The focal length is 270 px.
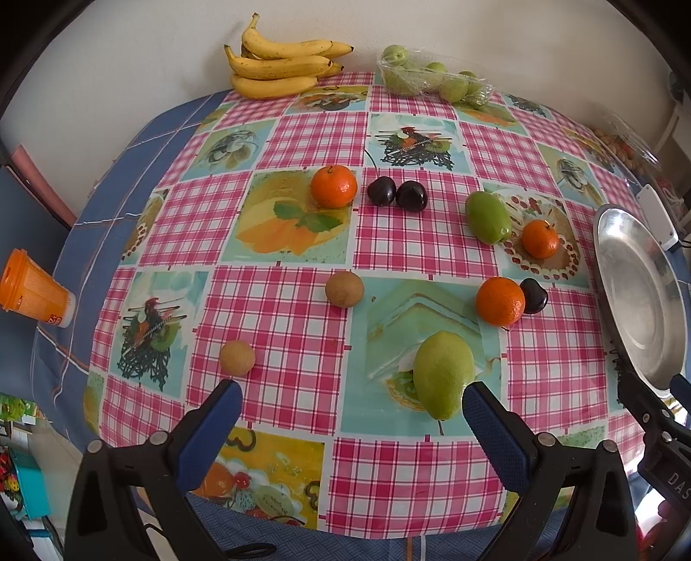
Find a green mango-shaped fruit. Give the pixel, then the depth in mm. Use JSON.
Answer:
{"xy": [488, 216], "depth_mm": 183}

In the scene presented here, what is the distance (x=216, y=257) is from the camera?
219mm

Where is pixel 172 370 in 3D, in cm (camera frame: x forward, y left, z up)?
(18.2, 14.9, -5.5)

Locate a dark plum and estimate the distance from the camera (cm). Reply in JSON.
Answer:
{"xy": [534, 296], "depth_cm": 16.7}

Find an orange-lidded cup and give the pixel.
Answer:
(32, 288)

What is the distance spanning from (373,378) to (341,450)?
54mm

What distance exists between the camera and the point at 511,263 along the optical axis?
0.653ft

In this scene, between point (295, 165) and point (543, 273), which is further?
point (295, 165)

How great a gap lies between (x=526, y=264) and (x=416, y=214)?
0.111 meters

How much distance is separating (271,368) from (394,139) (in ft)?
0.912

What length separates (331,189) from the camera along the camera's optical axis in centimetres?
20.5

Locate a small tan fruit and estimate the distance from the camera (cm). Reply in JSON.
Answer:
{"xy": [237, 356], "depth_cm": 16.5}

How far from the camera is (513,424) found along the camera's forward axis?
0.071m

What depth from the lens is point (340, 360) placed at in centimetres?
18.0

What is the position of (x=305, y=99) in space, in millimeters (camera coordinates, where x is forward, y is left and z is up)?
(322, 70, 323)

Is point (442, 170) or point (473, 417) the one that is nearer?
point (473, 417)

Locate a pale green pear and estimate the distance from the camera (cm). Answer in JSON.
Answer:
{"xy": [443, 380], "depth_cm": 13.9}

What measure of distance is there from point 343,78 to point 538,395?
21.37 inches

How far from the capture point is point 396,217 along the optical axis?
0.223 meters

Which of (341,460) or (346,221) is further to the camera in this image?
(346,221)

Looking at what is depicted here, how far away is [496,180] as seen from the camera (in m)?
0.235

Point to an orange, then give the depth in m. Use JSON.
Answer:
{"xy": [499, 300], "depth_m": 0.158}

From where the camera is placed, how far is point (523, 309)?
6.28 inches
